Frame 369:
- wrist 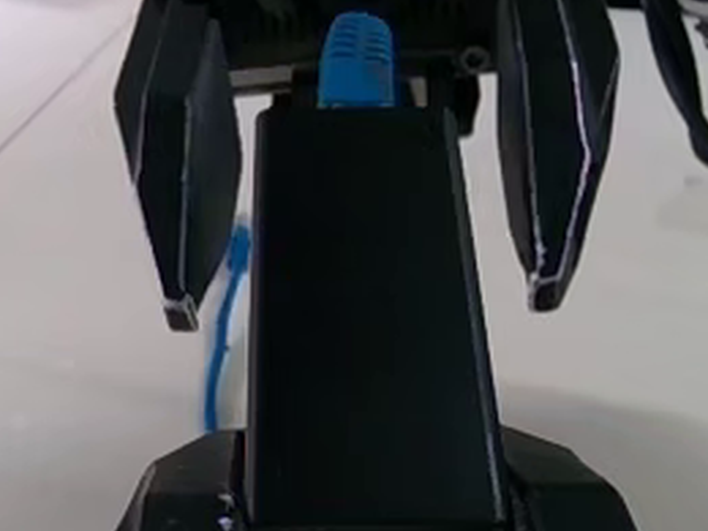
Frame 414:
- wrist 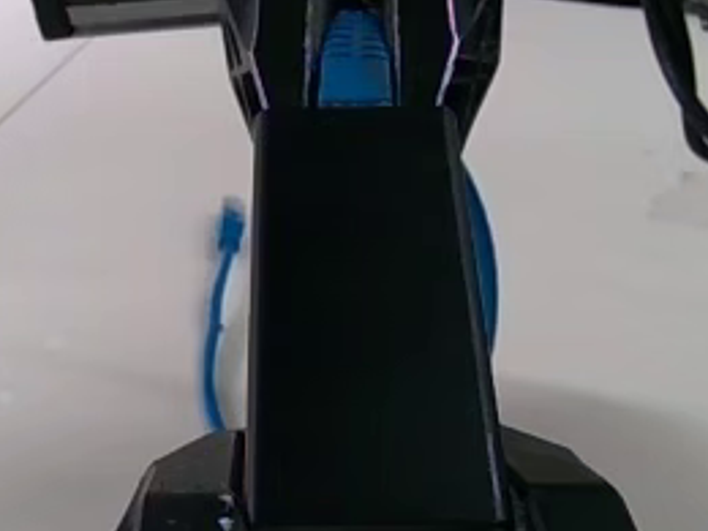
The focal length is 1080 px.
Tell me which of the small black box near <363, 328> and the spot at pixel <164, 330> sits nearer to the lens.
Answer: The small black box near <363, 328> is closer.
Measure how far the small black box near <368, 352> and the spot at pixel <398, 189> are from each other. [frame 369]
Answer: Best guess: 2.0 centimetres.
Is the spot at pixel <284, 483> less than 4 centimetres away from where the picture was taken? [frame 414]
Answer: No.
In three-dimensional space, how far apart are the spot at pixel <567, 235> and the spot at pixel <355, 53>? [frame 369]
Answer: Looks like 3.4 centimetres.
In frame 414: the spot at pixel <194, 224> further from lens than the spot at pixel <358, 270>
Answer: Yes.
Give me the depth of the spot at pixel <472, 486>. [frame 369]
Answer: 7.6 centimetres from the camera.
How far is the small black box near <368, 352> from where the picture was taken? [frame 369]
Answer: Maybe 8.5 centimetres.
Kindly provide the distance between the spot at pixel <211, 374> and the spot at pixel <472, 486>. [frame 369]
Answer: Roughly 31.1 centimetres.
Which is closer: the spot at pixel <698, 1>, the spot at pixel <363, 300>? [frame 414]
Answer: Looks like the spot at pixel <363, 300>.
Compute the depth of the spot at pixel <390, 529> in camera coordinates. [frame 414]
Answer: That's 7.3 centimetres.
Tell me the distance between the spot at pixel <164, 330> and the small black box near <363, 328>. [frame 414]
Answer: approx 31.8 centimetres
